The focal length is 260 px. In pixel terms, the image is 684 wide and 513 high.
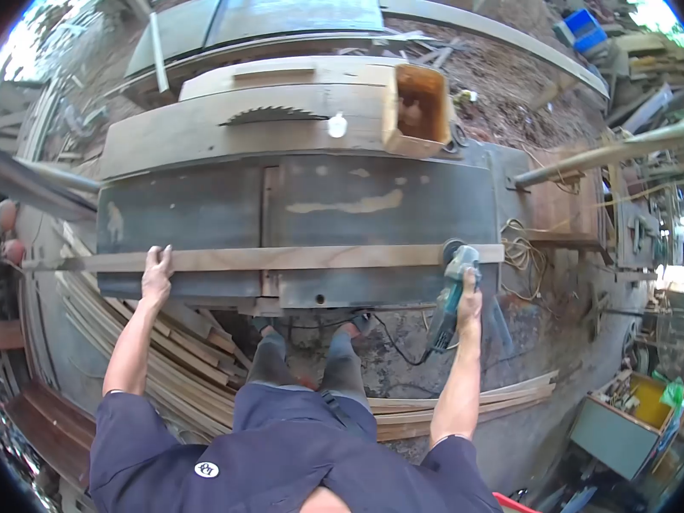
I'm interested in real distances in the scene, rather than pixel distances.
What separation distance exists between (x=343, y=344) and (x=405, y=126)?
960 mm

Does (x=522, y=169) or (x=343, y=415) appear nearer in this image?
(x=343, y=415)

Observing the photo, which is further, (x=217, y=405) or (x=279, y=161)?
(x=217, y=405)

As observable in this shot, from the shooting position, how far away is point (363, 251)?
59.3cm

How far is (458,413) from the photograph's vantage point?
1.270 feet

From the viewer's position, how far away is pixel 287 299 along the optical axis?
60.5 centimetres

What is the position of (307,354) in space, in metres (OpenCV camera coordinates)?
(-0.191, 0.533, 1.361)

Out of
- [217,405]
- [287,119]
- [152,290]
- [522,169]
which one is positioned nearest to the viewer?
[152,290]

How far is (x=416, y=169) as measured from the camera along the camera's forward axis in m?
0.626

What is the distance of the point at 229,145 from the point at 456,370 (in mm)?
704

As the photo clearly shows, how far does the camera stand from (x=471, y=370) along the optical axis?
0.433 m

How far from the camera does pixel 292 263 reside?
590mm

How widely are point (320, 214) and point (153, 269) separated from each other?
0.427 m

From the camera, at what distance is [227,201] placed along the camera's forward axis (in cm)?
58.6

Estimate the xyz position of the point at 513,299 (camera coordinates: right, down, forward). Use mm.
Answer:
(1141, 294, 1468)

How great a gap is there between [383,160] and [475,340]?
1.534 feet

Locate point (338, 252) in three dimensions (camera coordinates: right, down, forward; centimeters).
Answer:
(-0.7, -0.9, 59.3)

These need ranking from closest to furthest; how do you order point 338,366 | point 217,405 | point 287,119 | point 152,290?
point 152,290 → point 287,119 → point 338,366 → point 217,405

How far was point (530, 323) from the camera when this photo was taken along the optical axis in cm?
149.6

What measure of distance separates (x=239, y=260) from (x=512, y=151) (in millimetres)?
1754

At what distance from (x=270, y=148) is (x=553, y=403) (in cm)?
274.1

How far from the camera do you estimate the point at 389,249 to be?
594mm

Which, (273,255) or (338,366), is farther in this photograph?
(338,366)
